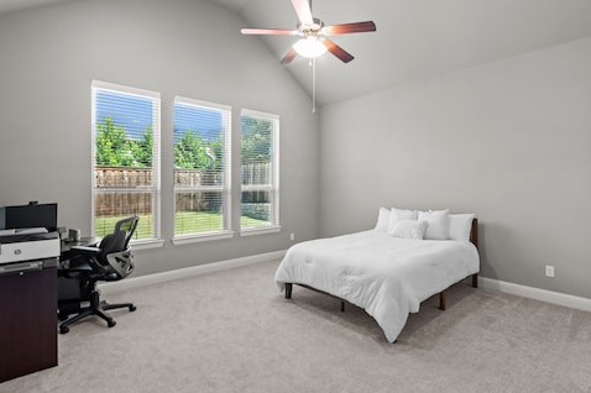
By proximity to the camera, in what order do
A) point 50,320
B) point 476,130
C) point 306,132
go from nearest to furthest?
1. point 50,320
2. point 476,130
3. point 306,132

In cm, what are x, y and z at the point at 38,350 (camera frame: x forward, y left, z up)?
(262, 175, -105)

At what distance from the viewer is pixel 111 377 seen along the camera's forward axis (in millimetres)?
2489

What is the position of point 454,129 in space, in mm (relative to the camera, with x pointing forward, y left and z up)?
(4392, -2074, 880)

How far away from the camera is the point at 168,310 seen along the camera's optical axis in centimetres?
369

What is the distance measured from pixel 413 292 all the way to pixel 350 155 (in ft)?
10.7

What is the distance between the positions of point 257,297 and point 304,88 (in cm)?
369

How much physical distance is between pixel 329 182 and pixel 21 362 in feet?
15.1

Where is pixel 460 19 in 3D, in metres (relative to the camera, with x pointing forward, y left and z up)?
(3.71, -1.84, 1.98)

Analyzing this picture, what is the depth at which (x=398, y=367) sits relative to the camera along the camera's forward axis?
244 centimetres

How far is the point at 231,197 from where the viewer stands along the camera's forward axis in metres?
5.36

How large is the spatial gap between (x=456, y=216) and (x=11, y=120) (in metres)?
4.85

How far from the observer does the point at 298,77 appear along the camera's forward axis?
5.92 m

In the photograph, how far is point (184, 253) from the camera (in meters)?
4.89

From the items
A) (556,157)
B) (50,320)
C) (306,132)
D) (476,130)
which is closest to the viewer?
(50,320)

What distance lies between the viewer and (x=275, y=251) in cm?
588

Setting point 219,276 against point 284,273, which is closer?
point 284,273

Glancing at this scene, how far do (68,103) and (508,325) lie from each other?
4947 mm

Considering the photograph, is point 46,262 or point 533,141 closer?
point 46,262

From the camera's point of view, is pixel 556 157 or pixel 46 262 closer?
pixel 46 262

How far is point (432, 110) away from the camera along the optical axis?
462 cm

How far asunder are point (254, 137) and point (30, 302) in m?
3.62

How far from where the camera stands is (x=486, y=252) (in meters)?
4.13
